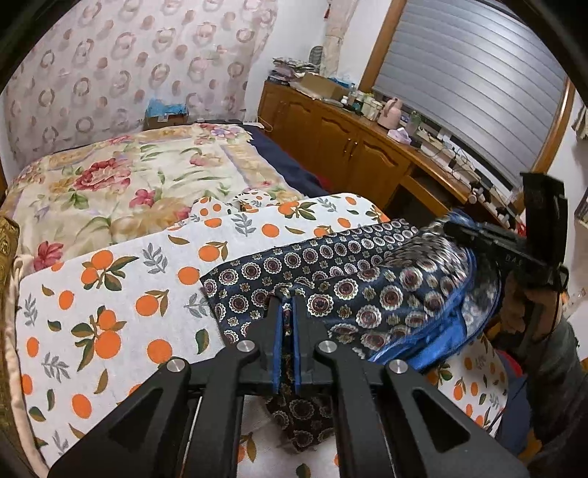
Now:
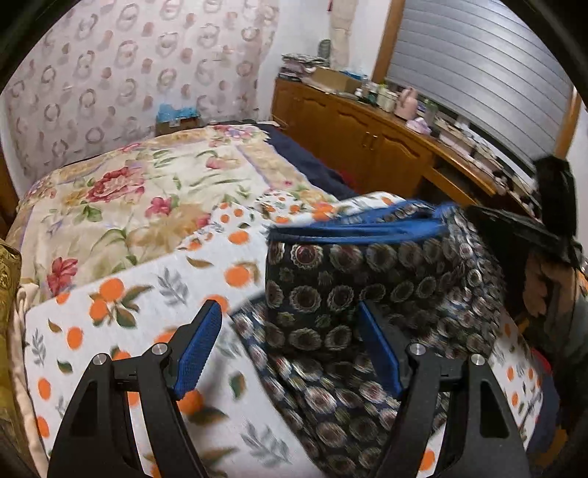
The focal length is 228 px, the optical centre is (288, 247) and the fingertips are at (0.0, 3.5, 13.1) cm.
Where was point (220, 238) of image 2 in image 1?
[198, 222]
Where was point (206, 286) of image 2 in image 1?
[183, 259]
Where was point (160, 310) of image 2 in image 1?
[143, 277]
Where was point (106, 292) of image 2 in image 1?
[97, 261]
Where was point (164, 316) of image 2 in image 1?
[146, 282]
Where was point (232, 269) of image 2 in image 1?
[205, 247]
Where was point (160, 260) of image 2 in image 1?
[145, 237]
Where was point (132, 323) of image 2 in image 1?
[118, 286]
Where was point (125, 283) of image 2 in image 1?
[114, 254]
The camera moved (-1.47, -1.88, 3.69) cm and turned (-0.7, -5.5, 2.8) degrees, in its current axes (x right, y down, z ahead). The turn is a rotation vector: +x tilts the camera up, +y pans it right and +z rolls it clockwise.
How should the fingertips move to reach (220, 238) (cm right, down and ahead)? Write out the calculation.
Same point in image 1: (198, 222)
Lens distortion: too large to triangulate
Depth ≈ 21.9 cm
Right of the camera ≈ -6.7 cm
Down from the camera ≈ -1.0 cm
Offset = (right, down, depth) - fingertips = (-6.7, -1.0, 21.9) - (0.0, 3.5, 13.1) = (-6.7, -4.5, 8.8) cm
Between the fingers? no
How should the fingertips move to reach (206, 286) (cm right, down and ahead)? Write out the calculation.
Same point in image 1: (183, 259)
Lens distortion: small
With the camera's turn undone = (183, 259) rotated by (0.7, 5.5, -2.8) degrees = (209, 260)
Parallax in y = 260 - 286 = -26 px
Pixels from centre = 260 - 247 = 13 px
Depth = (focal length * move down - pixels from centre * move ahead) / parallax = (228 * (-1.88) - 13 * 3.69) / (-26) = (-428.64 - 47.97) / (-26) = -476.61 / (-26) = 18.3 cm
Right of the camera ≈ -6.9 cm
Down from the camera ≈ 3.3 cm
Offset = (right, down, depth) - fingertips = (-6.9, 3.3, 18.3) - (0.0, 3.5, 13.1) = (-6.9, -0.2, 5.2) cm
Between the fingers? no
